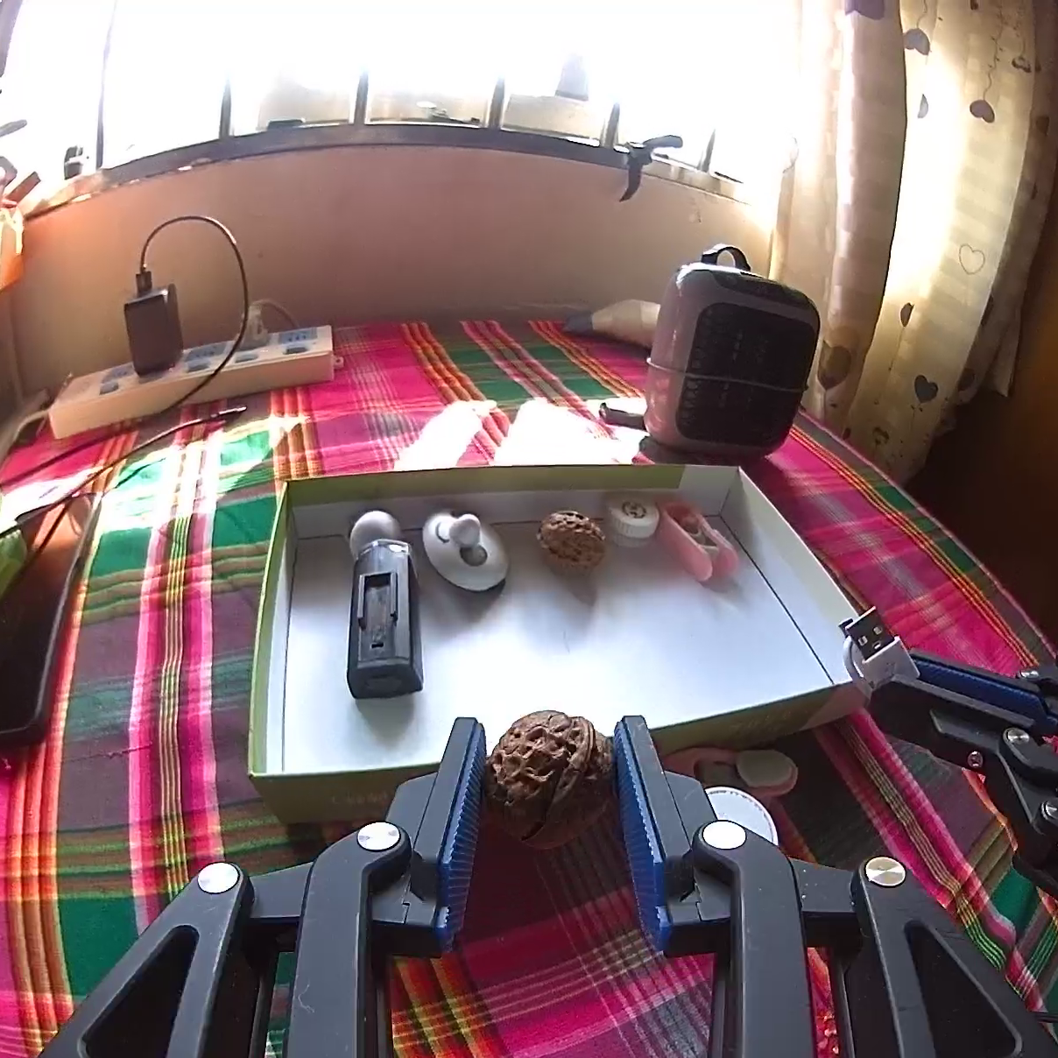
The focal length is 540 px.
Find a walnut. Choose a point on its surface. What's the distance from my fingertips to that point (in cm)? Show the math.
Where the fingertips would meet: pixel (546, 735), depth: about 13.1 cm
Walnut: pixel (550, 768), depth: about 10.4 cm
Ahead = object depth - fingertip depth = 10.4 - 13.1 = -2.7 cm
Right of the fingertips: about 0.1 cm
Down from the fingertips: about 0.0 cm
Total distance = sqrt(ahead^2 + right^2 + down^2) = sqrt((-2.7)^2 + 0.1^2 + 0.0^2) = 2.7 cm
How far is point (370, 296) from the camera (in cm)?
47.8
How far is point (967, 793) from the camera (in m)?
0.192
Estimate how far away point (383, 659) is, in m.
0.181
